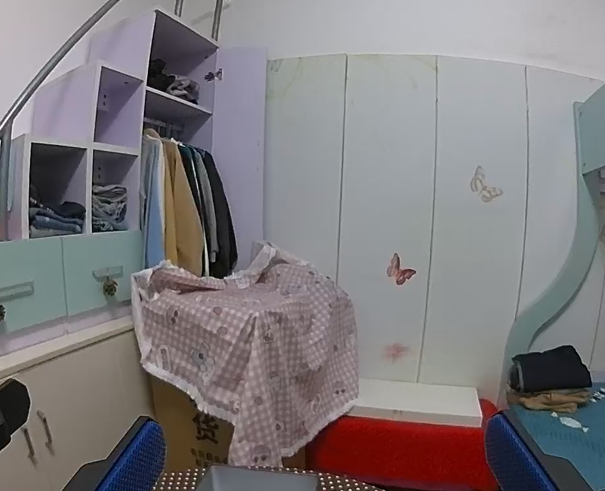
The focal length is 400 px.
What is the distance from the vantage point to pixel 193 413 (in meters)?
1.190

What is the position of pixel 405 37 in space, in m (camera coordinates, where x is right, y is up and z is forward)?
(0.454, 0.981, 1.649)

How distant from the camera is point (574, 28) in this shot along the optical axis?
137.6cm

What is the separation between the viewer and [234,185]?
1835 mm

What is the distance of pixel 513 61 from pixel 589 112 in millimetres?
429

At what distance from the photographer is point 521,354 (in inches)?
58.40

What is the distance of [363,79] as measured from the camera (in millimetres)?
1712

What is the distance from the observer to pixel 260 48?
5.867 feet

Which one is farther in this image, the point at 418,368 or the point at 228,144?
the point at 228,144

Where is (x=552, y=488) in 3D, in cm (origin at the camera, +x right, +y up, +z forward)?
(5.5, -5.1, 6.3)

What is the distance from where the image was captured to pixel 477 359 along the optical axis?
159.1cm

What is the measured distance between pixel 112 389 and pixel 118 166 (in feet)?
2.649

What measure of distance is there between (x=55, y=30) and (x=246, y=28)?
97.5 centimetres

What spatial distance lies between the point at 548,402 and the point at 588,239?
70.7cm

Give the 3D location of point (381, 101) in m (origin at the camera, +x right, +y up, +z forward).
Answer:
(0.338, 0.650, 1.690)

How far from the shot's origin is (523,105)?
1.483 meters

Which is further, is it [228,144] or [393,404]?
[228,144]

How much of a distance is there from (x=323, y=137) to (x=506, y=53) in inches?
37.02

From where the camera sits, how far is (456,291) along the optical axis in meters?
1.617

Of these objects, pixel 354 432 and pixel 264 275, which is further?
pixel 264 275

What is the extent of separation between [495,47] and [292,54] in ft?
3.112
